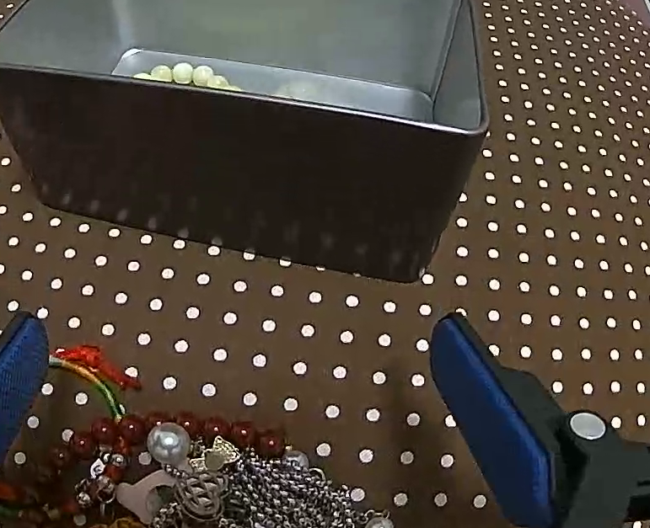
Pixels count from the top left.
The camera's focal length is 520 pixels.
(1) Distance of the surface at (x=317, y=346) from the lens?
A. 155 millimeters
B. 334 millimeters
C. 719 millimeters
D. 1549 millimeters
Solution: A
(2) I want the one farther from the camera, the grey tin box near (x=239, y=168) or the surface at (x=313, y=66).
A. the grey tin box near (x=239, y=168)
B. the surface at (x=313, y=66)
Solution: B
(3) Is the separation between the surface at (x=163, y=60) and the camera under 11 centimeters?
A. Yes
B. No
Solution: B
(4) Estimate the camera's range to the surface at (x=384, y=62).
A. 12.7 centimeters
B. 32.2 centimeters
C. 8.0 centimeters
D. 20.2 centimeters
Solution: D
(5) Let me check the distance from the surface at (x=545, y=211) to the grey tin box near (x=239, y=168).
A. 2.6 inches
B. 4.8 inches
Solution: B
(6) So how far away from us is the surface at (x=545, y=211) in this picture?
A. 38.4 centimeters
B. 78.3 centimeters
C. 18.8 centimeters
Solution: C
